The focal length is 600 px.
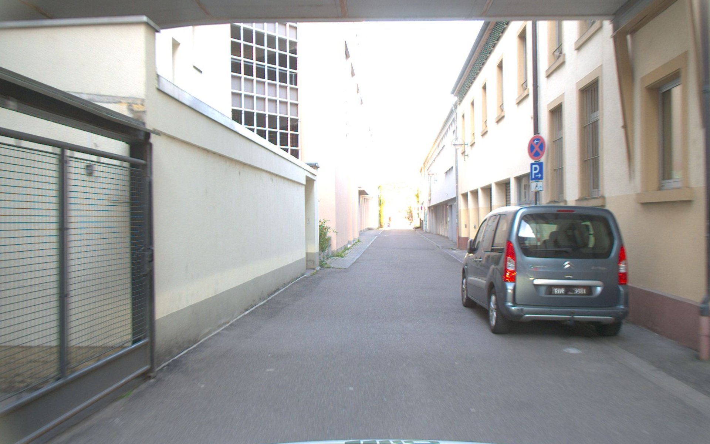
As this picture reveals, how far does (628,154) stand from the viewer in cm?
936

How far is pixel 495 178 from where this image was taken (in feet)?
71.0

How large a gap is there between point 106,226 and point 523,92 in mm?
13816

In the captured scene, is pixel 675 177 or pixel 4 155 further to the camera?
pixel 675 177

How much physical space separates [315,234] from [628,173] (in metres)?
10.9

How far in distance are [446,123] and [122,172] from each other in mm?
34741

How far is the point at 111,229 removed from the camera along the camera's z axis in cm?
598

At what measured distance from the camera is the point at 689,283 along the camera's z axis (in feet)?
24.6

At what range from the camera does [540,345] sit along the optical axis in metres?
7.50

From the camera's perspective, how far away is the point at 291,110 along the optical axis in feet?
80.1

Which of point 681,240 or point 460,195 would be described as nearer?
point 681,240

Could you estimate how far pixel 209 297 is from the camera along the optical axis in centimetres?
795

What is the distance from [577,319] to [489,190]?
17490mm

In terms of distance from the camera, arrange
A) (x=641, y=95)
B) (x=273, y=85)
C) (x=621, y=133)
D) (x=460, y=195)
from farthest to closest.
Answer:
(x=460, y=195) > (x=273, y=85) > (x=621, y=133) > (x=641, y=95)

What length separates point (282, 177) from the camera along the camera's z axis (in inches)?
522

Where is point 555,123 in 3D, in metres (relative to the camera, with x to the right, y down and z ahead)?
(4.52, -2.10, 13.86)

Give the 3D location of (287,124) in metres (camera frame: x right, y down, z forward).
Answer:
(-3.11, -3.79, 25.36)

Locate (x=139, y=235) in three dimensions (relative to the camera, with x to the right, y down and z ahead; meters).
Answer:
(-2.15, 0.16, 5.79)

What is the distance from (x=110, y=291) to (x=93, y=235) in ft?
1.82

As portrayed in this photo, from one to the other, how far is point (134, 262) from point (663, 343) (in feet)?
20.9

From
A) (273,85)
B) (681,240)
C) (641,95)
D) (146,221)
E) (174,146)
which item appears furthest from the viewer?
(273,85)

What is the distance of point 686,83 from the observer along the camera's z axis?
739 centimetres
